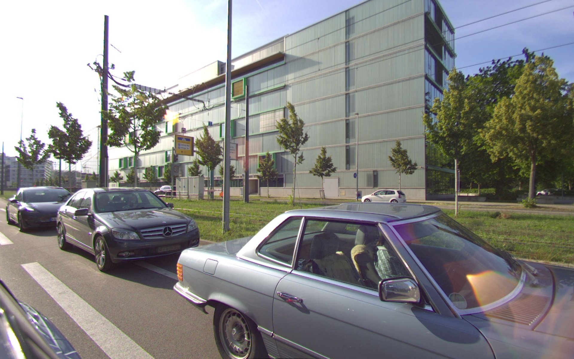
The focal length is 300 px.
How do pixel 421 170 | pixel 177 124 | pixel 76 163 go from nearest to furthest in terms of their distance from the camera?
pixel 76 163
pixel 421 170
pixel 177 124

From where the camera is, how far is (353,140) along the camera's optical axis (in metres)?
41.2

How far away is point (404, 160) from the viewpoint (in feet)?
102

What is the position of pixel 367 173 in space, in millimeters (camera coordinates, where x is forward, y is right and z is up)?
(39745, 11311, 622)

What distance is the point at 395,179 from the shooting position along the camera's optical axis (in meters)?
37.2

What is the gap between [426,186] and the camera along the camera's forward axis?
35.0 m

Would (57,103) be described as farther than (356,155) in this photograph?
No

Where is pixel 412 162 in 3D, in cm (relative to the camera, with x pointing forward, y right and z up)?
(3582, 1564, 181)

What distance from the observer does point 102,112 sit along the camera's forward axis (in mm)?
15891

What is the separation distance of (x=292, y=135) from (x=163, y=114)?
859 cm

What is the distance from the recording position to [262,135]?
52739 mm

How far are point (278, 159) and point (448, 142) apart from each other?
122 feet

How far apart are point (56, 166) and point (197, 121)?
28376mm

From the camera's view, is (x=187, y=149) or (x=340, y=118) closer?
(x=187, y=149)

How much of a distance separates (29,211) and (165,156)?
69.1 meters

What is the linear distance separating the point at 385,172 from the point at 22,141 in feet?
126

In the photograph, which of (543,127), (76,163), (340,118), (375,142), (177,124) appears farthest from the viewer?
(177,124)

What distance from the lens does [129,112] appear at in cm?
1282

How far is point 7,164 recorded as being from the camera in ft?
173

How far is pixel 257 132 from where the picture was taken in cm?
5390

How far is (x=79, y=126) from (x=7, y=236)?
1275 centimetres

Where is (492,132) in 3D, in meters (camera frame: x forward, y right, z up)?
(23.31, 16.41, 3.52)

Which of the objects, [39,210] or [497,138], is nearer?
[39,210]
